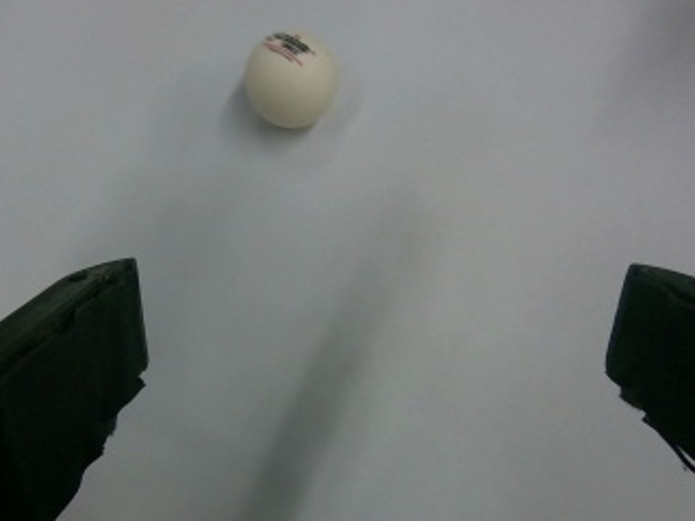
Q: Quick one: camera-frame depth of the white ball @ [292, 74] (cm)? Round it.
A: 19
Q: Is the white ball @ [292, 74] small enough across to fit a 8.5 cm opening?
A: yes
